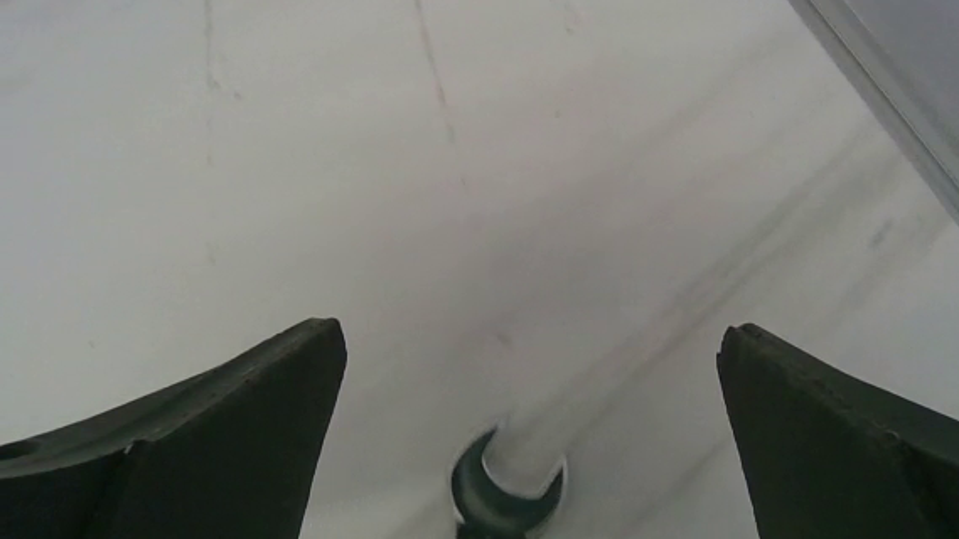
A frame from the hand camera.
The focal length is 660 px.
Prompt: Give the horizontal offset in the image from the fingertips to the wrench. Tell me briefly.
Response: About 7 mm left, I think.

